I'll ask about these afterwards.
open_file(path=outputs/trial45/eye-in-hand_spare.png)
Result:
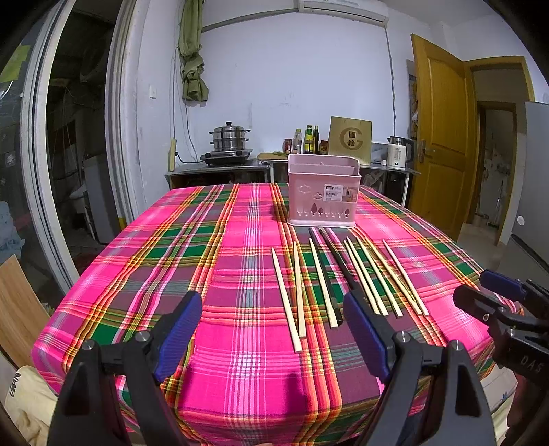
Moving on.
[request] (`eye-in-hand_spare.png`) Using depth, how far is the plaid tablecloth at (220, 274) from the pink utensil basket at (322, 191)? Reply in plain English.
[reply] Between the plaid tablecloth at (220, 274) and the pink utensil basket at (322, 191), the distance is 24.6 cm.
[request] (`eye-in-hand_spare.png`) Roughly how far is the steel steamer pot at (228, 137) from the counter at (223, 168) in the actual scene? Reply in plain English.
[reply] Taking depth into account, the steel steamer pot at (228, 137) and the counter at (223, 168) are 27.7 cm apart.
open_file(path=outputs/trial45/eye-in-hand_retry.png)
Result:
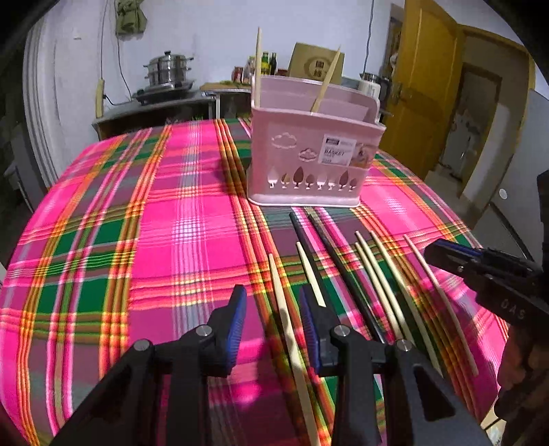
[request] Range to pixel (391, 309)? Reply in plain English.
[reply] The depth of pixel (391, 309) is 15.8 cm.
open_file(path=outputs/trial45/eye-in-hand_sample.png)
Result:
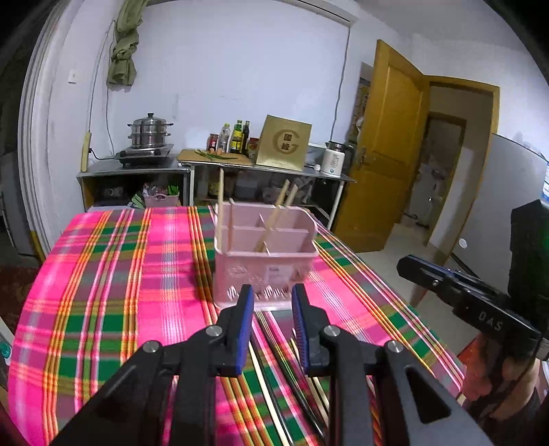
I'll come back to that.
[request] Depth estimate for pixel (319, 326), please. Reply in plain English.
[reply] The distance from the camera to pixel (319, 326) is 8.4 cm.
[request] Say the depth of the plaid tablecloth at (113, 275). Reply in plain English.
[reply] The range from the camera to the plaid tablecloth at (113, 275) is 30.5 cm.
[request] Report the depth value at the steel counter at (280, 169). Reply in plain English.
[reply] The estimated depth of the steel counter at (280, 169) from the camera is 121.7 cm.
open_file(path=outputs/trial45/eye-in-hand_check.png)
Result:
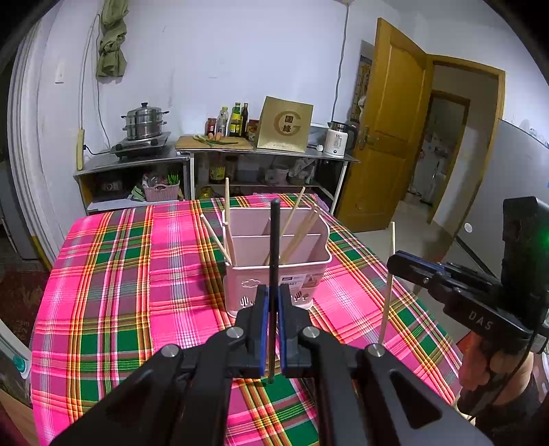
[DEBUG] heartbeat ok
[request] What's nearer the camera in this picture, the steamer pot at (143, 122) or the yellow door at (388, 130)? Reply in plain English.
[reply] Of the steamer pot at (143, 122) and the yellow door at (388, 130), the one in front from the camera's view is the steamer pot.
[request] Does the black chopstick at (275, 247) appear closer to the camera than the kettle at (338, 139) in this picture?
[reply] yes
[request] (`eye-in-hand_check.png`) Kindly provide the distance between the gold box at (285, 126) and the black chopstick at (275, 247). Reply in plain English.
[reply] A string stretched from the gold box at (285, 126) to the black chopstick at (275, 247) would measure 115.9 cm.
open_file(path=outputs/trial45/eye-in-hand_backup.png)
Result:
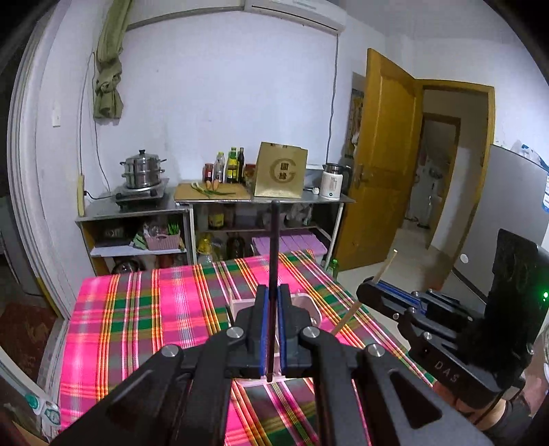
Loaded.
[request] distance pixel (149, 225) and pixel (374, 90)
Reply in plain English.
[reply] The Euclidean distance from pixel (149, 225) to pixel (374, 90) measures 177.6 cm.
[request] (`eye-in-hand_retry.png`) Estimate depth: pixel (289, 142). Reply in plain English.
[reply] Looking through the camera, pixel (289, 142) is about 19.1 cm away.
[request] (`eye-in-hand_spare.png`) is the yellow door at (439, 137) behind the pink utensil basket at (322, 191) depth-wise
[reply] yes
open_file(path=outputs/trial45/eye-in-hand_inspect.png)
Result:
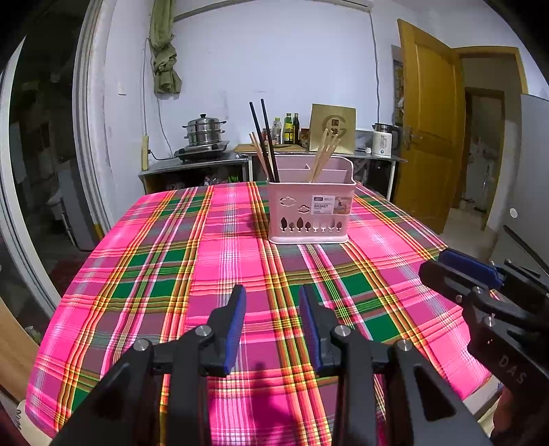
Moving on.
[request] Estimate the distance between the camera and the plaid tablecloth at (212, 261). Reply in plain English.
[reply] The image puts the plaid tablecloth at (212, 261) at a depth of 32.6 cm.
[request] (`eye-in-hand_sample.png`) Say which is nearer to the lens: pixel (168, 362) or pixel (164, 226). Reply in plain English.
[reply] Of pixel (168, 362) and pixel (164, 226), the one in front from the camera's view is pixel (168, 362).
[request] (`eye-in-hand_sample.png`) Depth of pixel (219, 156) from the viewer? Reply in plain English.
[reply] Relative to the camera, pixel (219, 156) sits at a depth of 113.1 cm.
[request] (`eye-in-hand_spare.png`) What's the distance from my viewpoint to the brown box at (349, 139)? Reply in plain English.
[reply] The brown box at (349, 139) lies at roughly 119.0 cm from the camera.
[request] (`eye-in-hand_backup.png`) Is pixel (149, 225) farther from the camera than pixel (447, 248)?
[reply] no
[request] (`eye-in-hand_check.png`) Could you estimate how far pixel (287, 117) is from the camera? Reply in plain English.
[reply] Relative to the camera, pixel (287, 117) sits at a depth of 104.0 cm.
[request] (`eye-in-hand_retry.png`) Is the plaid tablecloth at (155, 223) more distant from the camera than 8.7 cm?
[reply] yes
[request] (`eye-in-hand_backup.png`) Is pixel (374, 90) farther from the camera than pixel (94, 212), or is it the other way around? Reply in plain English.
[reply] Of pixel (374, 90) and pixel (94, 212), the one with the larger depth is pixel (374, 90).
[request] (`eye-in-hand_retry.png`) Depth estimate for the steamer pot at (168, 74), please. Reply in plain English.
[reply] Relative to the camera, the steamer pot at (168, 74) sits at a depth of 80.9 cm.
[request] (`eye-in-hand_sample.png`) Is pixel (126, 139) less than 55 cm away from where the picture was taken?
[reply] no
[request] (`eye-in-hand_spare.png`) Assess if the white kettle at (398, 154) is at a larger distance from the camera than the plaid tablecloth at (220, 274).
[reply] yes
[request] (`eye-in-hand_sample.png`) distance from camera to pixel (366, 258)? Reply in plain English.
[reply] Seen from the camera, pixel (366, 258) lies at a depth of 191.5 cm.
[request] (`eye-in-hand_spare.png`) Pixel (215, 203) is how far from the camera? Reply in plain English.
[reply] The camera depth at pixel (215, 203) is 56.3 cm.
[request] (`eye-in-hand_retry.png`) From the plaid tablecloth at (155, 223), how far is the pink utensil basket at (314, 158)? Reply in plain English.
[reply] Between the plaid tablecloth at (155, 223) and the pink utensil basket at (314, 158), the distance is 18.2 cm.
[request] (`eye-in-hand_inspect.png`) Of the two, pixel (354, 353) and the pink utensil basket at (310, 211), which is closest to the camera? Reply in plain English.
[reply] Looking at pixel (354, 353) and the pink utensil basket at (310, 211), what sits nearer the lens is pixel (354, 353).
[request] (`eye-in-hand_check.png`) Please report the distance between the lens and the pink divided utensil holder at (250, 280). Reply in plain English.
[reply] The pink divided utensil holder at (250, 280) is at a depth of 26.8 cm.
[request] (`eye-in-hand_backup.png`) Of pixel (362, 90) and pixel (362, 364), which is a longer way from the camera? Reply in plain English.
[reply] Of the two, pixel (362, 90) and pixel (362, 364), the farther is pixel (362, 90).
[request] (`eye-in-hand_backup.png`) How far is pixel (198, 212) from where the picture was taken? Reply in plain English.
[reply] The distance from the camera to pixel (198, 212) is 142.3 cm.
